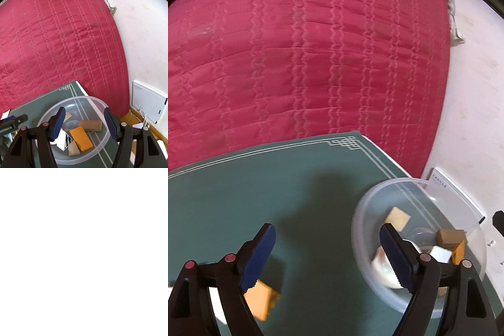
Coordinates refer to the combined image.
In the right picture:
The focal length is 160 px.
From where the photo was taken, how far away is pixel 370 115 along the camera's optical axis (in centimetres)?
49.6

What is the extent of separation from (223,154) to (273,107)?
0.611ft

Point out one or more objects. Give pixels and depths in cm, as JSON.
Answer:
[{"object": "bowl", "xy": [361, 206], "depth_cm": 20.3}, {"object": "red quilted bedspread", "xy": [289, 77], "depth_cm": 34.3}, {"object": "orange block", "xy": [261, 299], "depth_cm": 10.0}]

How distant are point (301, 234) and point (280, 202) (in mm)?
71

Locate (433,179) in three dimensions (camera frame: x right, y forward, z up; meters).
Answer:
(0.564, 0.798, -0.055)

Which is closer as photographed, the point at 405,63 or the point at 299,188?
the point at 299,188

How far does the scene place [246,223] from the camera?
20.2cm

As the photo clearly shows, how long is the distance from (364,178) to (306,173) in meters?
0.116

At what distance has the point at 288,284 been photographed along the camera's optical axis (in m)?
0.141

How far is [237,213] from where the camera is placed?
0.214 metres

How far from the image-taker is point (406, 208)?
245 mm

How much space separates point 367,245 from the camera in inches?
6.74

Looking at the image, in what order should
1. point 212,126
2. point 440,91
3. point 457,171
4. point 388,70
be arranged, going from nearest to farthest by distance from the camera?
point 212,126 < point 388,70 < point 440,91 < point 457,171

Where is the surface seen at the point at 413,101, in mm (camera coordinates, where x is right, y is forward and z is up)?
(304, 530, 264)

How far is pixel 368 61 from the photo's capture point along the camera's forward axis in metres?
0.389

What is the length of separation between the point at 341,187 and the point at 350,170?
5.9cm

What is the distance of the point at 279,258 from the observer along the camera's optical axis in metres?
0.167

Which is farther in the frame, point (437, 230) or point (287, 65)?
point (287, 65)
